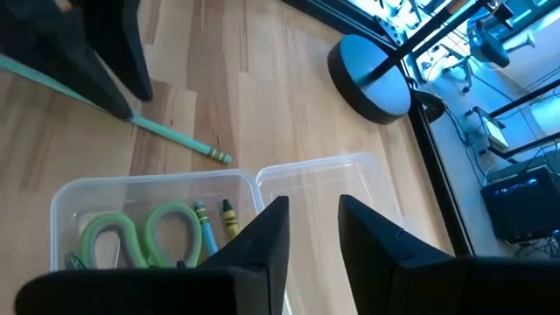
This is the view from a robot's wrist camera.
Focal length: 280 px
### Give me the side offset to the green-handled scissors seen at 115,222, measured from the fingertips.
Approximately 121 mm left.

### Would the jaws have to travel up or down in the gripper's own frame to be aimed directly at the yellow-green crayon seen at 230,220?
It's down.

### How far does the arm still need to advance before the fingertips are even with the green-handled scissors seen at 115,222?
Approx. 61 mm.

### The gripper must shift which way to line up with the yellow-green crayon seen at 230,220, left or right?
For the yellow-green crayon seen at 230,220, it's left.

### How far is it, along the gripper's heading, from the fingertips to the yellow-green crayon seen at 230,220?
Around 99 mm to go.

